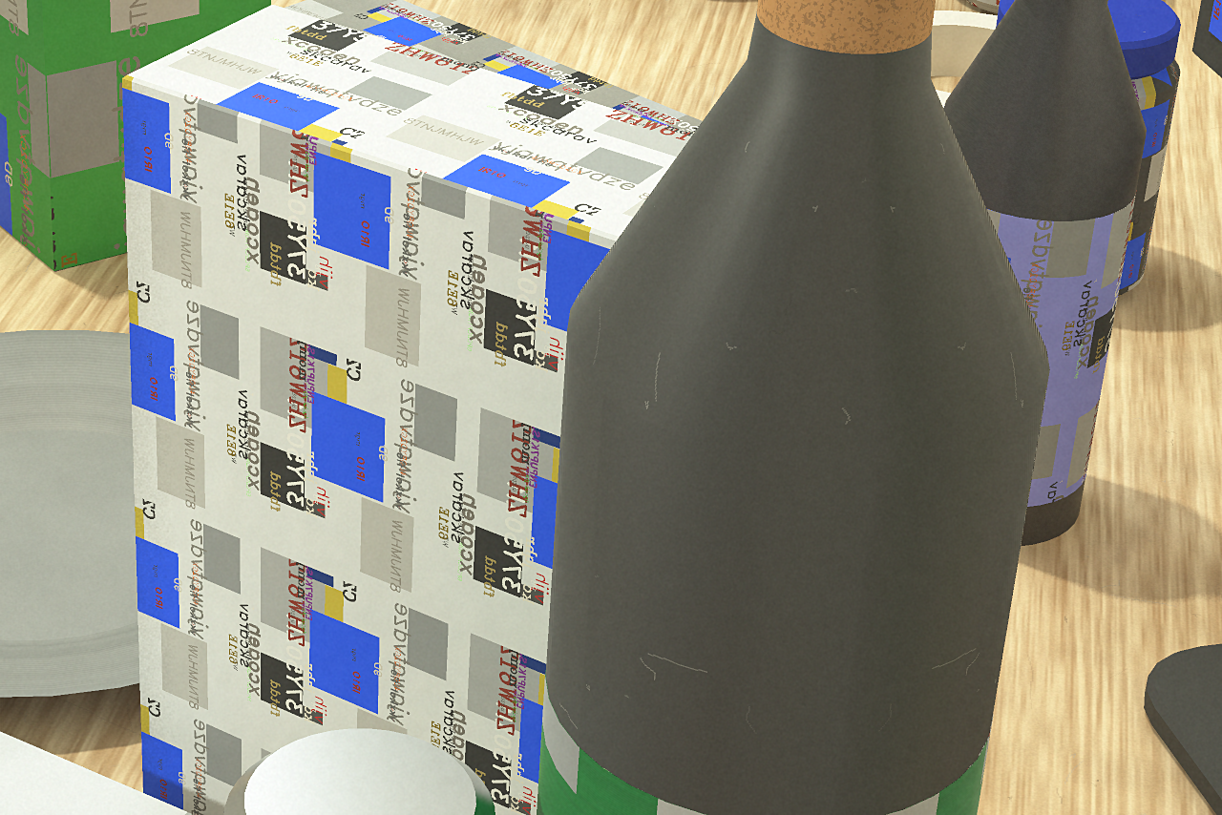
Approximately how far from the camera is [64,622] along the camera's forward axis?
31.56 inches

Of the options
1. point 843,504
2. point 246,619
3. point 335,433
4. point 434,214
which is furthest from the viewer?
point 246,619

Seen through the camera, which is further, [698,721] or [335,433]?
[335,433]

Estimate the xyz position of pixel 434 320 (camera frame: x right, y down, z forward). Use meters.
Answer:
(-0.039, -0.019, 0.613)

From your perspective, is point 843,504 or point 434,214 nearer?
point 843,504

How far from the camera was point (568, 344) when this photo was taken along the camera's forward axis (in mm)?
497

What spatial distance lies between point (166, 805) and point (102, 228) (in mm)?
353

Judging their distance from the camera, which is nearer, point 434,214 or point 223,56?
point 434,214

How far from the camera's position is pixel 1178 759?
2.561 feet

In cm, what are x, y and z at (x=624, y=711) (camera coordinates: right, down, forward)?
(0.3, 5.6, 50.4)

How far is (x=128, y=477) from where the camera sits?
0.872 meters

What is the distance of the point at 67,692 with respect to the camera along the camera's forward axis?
0.752 meters

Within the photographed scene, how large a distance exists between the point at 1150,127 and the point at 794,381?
555mm

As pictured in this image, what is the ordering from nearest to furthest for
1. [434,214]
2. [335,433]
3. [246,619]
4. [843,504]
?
[843,504], [434,214], [335,433], [246,619]

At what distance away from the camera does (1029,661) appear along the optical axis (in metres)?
0.822

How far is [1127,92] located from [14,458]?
36.6 cm

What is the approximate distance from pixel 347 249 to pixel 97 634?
225 mm

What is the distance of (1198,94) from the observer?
120.2 cm

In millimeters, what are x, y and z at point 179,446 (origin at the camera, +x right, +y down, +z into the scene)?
(-106, 9, 673)

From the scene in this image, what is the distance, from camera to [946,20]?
1194mm

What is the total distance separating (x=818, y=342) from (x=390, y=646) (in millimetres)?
230

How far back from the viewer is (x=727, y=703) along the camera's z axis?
49.1 cm

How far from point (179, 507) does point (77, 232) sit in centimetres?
33.3
